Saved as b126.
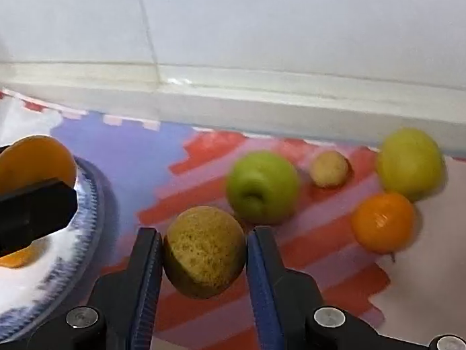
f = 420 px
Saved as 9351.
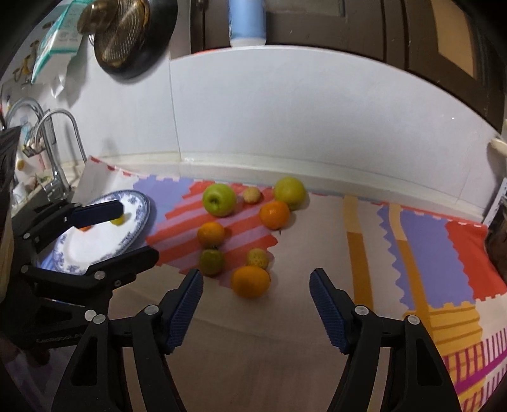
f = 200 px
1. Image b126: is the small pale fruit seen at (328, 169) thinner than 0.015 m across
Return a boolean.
False
